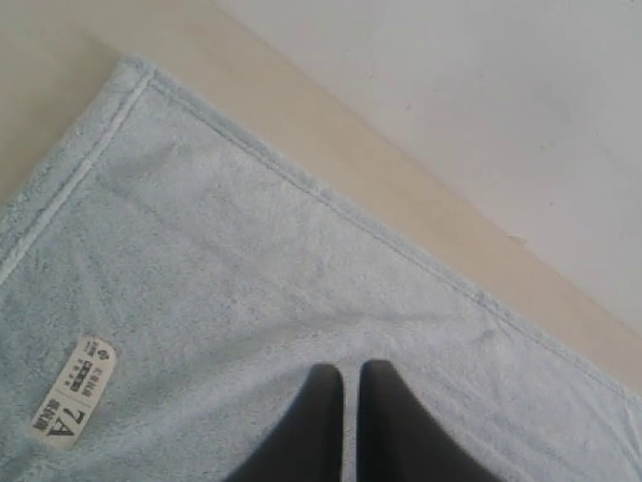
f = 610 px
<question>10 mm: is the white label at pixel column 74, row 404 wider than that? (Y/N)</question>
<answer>Y</answer>
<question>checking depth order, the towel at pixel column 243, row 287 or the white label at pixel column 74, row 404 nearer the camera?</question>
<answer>Should be the white label.</answer>
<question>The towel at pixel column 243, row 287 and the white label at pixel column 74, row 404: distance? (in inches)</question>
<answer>It's about 5.5 in.</answer>
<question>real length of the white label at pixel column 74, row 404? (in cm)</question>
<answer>About 5.7 cm, I think.</answer>
